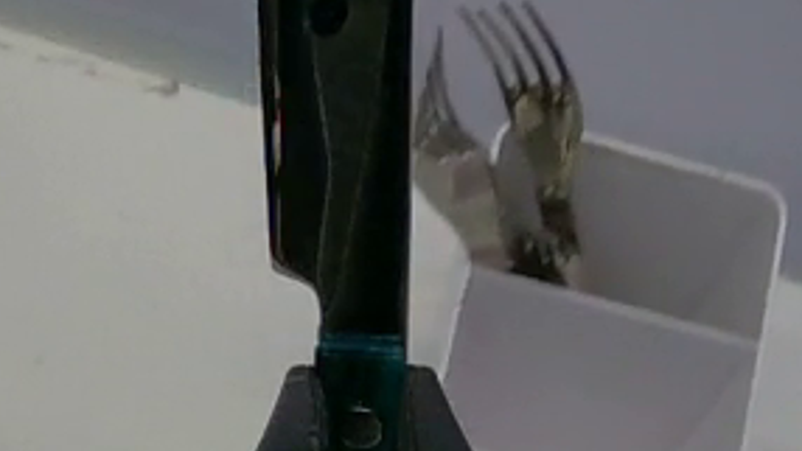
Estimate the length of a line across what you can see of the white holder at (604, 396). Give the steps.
Real span ≈ 9.4 cm
Edge pixels: (454, 333), (751, 392)
Span in pixels = √((751 - 454)² + (392 - 333)²) = 303 px
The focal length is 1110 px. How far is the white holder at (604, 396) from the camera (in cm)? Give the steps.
Depth = focal length × real span / span in pixels = 1110 × 9.4 / 303 = 34.4 cm
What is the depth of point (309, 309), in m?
0.459
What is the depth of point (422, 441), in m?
0.114
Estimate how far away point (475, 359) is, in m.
0.345
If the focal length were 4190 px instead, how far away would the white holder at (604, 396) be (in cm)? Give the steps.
Depth = focal length × real span / span in pixels = 4190 × 9.4 / 303 = 130.0 cm
